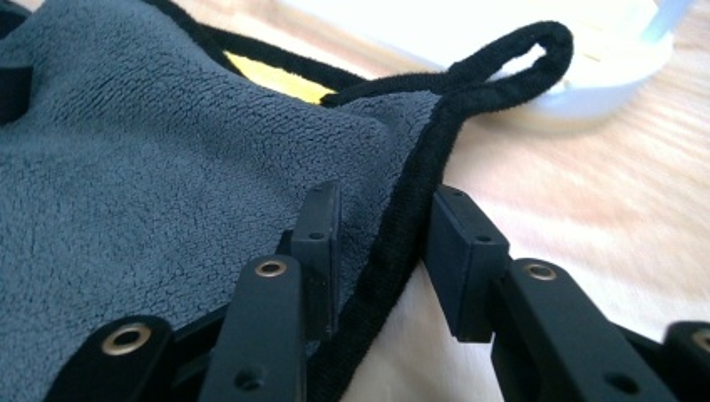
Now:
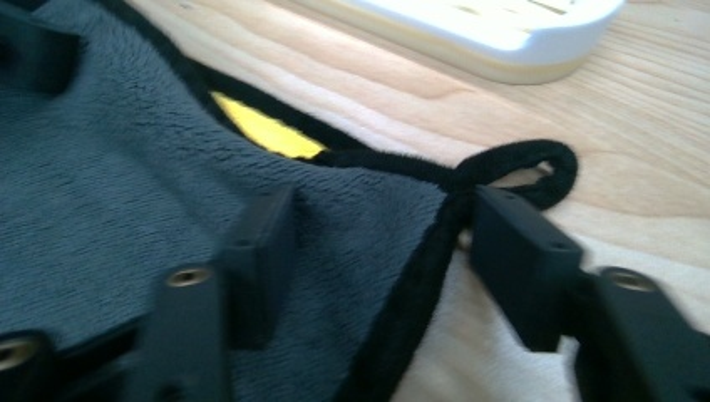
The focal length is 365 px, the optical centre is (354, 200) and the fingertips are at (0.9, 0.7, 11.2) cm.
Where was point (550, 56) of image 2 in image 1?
[584, 110]
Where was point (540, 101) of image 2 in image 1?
[570, 155]
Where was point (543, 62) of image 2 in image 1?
[576, 116]
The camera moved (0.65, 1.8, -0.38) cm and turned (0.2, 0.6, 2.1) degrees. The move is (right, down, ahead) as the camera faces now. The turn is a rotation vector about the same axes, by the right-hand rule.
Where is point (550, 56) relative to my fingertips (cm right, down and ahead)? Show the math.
Match in image 1: (584, 110)
Lens distortion: small
Without the rotation = (584, 110) rotated by (-0.2, -0.6, -2.1) degrees = (575, 104)
Parallax in y = 104 - 56 = 48 px
Pixels from centre = 104 - 200 = -96 px
Depth = (focal length * move down - pixels from centre * move ahead) / parallax = (365 * 1.8 - (-96) * (-0.38)) / 48 = (657 - 36.48) / 48 = 620.52 / 48 = 12.9 cm
Right of the camera = (x - centre x) * depth / focal length = (550 - 354) * 12.9 / 365 = 6.9 cm
Down from the camera = (y - centre y) * depth / focal length = (56 - 200) * 12.9 / 365 = -5.1 cm
Offset = (right, down, depth) - fingertips = (6.9, -5.1, 12.9) - (0.9, 0.7, 11.2) = (6.0, -5.8, 1.7) cm
Between the fingers? no
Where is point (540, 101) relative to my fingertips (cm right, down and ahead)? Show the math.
Match in image 1: (570, 155)
Lens distortion: small
Without the rotation = (570, 155) rotated by (-0.2, -0.6, -2.1) degrees = (563, 149)
Parallax in y = 149 - 101 = 48 px
Pixels from centre = 149 - 200 = -51 px
Depth = (focal length * move down - pixels from centre * move ahead) / parallax = (365 * 1.8 - (-51) * (-0.38)) / 48 = (657 - 19.38) / 48 = 637.62 / 48 = 13.3 cm
Right of the camera = (x - centre x) * depth / focal length = (540 - 354) * 13.3 / 365 = 6.8 cm
Down from the camera = (y - centre y) * depth / focal length = (101 - 200) * 13.3 / 365 = -3.6 cm
Offset = (right, down, depth) - fingertips = (6.8, -3.6, 13.3) - (0.9, 0.7, 11.2) = (5.9, -4.3, 2.1) cm
Between the fingers? no
